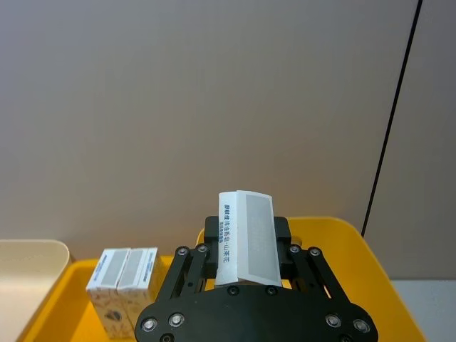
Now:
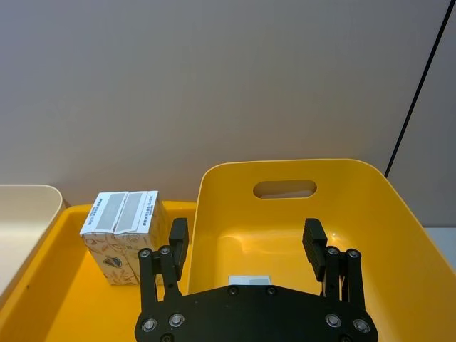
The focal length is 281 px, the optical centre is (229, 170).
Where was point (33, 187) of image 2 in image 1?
[43, 243]
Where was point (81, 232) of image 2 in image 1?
[87, 287]
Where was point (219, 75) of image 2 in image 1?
[212, 150]
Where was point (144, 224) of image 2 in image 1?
[144, 280]
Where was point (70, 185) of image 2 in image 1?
[77, 241]
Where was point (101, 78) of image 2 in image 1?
[113, 151]
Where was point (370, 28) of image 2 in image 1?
[334, 115]
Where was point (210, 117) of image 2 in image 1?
[205, 183]
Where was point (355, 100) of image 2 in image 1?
[328, 169]
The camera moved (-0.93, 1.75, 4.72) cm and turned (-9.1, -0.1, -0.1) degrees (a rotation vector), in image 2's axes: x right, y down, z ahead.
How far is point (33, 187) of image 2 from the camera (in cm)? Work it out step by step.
In image 1: (43, 243)
Lens distortion: small
With the camera's turn undone = (43, 243) rotated by (9.1, 0.1, 0.1) degrees = (49, 197)
Disparity in x = 49 - 33 = 16 px
Pixels from centre = 49 - 229 = -180 px
Depth = (focal length * move right - pixels from centre * move ahead) / disparity = (281 * (-0.93) - (-180) * 4.72) / 16 = (-261.33 - (-849.6)) / 16 = 588.27 / 16 = 36.8 cm
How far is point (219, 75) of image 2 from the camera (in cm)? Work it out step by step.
In image 1: (212, 150)
Lens distortion: small
With the camera's turn undone = (212, 150) rotated by (9.1, 0.1, 0.1) degrees = (212, 104)
Disparity in y = 104 - 75 = 29 px
Pixels from centre = 104 - 170 = -66 px
Depth = (focal length * move down - pixels from centre * move ahead) / disparity = (281 * 1.75 - (-66) * 4.72) / 29 = (491.75 - (-311.52)) / 29 = 803.27 / 29 = 27.7 cm
